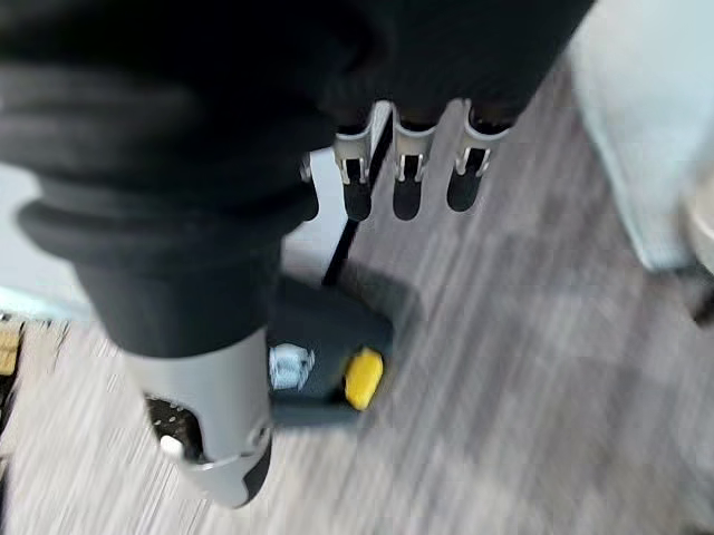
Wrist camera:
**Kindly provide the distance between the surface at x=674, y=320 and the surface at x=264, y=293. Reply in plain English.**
The straight-line distance between the surface at x=674, y=320 and the surface at x=264, y=293 is 669 millimeters.

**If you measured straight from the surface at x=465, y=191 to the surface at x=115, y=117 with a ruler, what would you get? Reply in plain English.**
Straight-line distance, the surface at x=465, y=191 to the surface at x=115, y=117: 153 millimeters.

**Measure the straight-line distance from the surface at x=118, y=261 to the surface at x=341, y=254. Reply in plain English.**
The Euclidean distance from the surface at x=118, y=261 to the surface at x=341, y=254 measures 954 millimeters.

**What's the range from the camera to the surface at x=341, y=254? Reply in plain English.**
The z-distance from the camera to the surface at x=341, y=254 is 999 millimeters.

